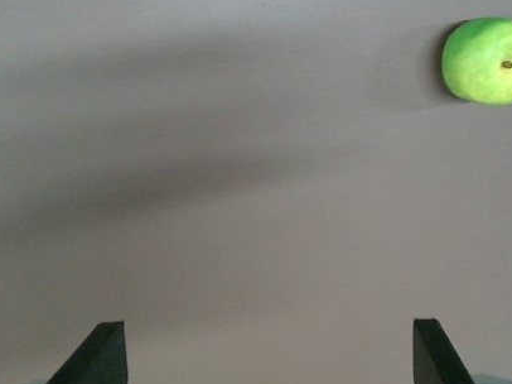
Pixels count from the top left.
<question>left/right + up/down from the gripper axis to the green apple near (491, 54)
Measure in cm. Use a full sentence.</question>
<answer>In the gripper's own frame, pointing the fingers straight at the green apple near (491, 54) calls for a shift of 17.4 centimeters right and 11.1 centimeters up.</answer>
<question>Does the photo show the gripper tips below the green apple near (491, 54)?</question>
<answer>Yes.</answer>
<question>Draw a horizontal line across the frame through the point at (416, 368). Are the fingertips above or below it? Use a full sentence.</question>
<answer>The fingertips appear above the point at (416, 368) in the frame.</answer>
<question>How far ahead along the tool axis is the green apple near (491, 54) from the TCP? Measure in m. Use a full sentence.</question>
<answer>The axial distance from the jaws to the green apple near (491, 54) is 0.262 meters.</answer>
